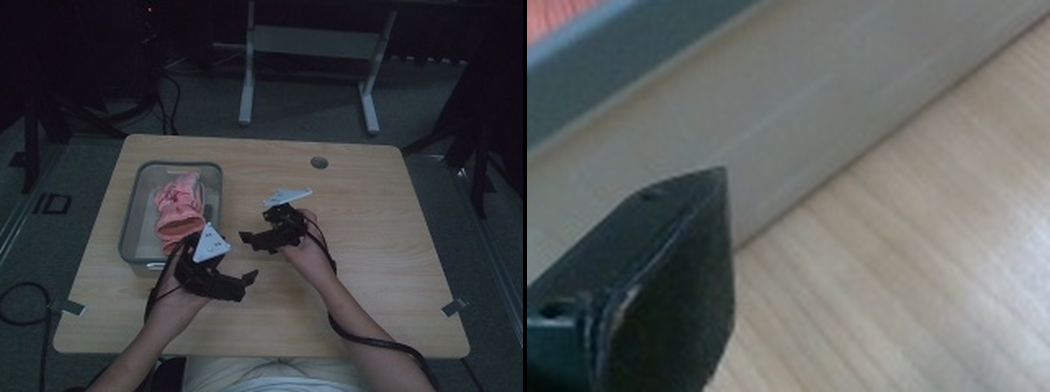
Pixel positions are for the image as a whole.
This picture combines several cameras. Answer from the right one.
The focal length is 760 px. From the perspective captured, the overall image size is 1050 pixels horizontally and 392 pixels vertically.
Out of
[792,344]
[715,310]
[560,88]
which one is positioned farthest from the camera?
[792,344]

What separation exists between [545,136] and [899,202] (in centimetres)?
9.3

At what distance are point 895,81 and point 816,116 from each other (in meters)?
0.024

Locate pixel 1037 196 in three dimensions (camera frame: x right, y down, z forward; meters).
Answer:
(0.064, 0.000, 0.186)

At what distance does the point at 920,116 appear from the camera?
0.687ft

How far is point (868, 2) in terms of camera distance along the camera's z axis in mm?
161

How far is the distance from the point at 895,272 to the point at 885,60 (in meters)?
0.052

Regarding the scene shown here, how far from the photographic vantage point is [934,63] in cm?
19.3

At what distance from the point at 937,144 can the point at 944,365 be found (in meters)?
0.063

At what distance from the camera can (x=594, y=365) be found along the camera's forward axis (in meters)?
0.072

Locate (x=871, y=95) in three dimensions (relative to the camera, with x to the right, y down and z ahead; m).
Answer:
(0.021, -0.025, 0.186)

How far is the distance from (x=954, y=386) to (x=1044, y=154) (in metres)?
0.067

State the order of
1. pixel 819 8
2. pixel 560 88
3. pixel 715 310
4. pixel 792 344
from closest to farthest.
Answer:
pixel 715 310 → pixel 560 88 → pixel 819 8 → pixel 792 344

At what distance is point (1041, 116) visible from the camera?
19.8 cm

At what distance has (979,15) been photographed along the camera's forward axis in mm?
189

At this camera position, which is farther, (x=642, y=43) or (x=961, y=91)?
(x=961, y=91)

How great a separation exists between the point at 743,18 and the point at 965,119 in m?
0.086

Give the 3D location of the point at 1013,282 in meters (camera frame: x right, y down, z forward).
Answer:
(0.054, 0.021, 0.175)

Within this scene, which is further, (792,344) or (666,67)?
(792,344)

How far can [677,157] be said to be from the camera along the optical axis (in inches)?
6.36

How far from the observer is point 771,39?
153 mm

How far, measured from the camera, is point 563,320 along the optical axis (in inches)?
2.83
